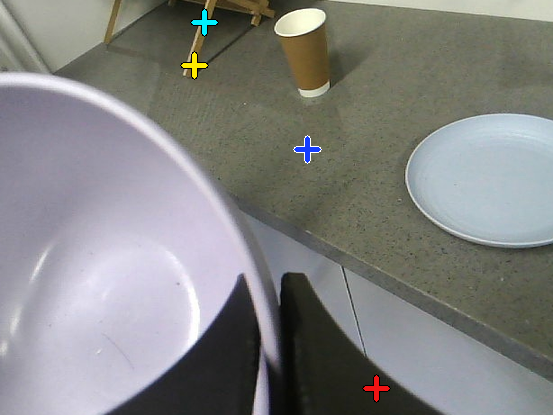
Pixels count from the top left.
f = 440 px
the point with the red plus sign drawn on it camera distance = 2.7 inches.
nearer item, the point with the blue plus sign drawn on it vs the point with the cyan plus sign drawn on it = The point with the blue plus sign drawn on it.
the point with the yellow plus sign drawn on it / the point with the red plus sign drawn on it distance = 39.1 inches.
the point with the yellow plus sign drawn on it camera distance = 38.5 inches.
